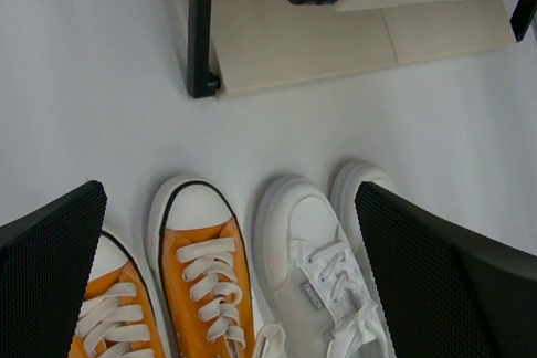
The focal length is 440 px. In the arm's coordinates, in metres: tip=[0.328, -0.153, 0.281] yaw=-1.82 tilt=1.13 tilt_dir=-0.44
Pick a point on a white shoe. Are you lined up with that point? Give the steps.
White shoe: pixel (311, 278)
Going straight down, the gripper lands at: (123, 222)
Offset right in the image ≈ 0.162 m
Offset up in the image ≈ -0.050 m
Image right, in the arm's axes = (cos(yaw), sin(yaw)) = (cos(-1.82), sin(-1.82)) = (-0.247, -0.969)
Image up, in the arm's axes = (-sin(yaw), cos(yaw)) = (0.969, -0.247)
Move = offset right × image right + offset up × image up = 0.162 × (-0.247, -0.969) + (-0.050) × (0.969, -0.247) = (-0.088, -0.145) m
Goal = tip + move = (0.328, -0.153) + (-0.088, -0.145) = (0.240, -0.298) m
Distance to move = √((-0.088)² + (-0.145)²) = 0.170 m
Lined up (within 0.02 m)? 0.170 ≥ 0.02, so no
